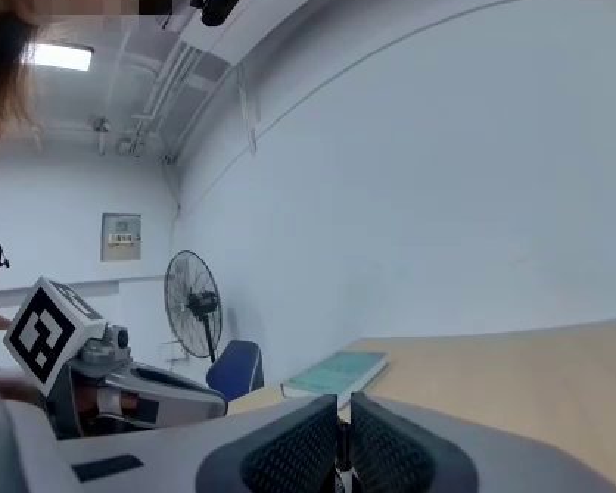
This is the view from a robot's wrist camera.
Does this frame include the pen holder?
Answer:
nope
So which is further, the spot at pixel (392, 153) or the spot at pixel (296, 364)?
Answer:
the spot at pixel (296, 364)
